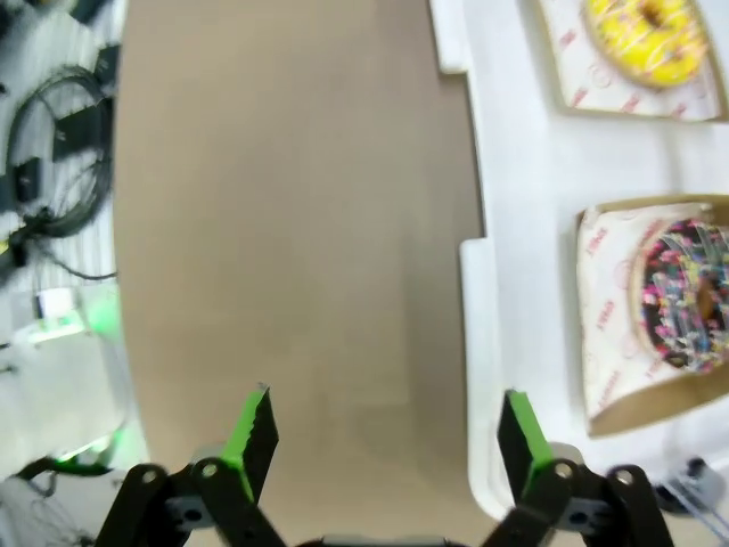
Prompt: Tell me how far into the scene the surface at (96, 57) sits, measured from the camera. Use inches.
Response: Around 16.1 in.

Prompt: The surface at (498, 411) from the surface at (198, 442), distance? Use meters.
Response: Around 0.214 m.

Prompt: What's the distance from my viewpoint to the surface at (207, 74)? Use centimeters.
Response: Around 25.5 cm.

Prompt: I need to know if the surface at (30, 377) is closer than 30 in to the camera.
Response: Yes.

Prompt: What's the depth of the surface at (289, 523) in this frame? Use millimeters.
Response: Around 275 mm.

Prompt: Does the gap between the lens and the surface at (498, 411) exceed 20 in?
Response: No.

